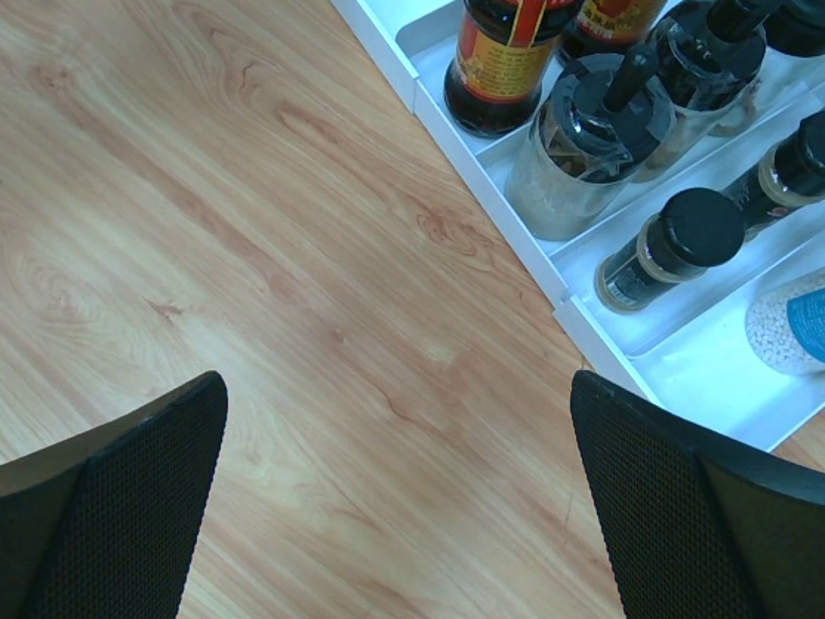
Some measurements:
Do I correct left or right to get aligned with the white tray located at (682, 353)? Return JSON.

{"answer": "right"}

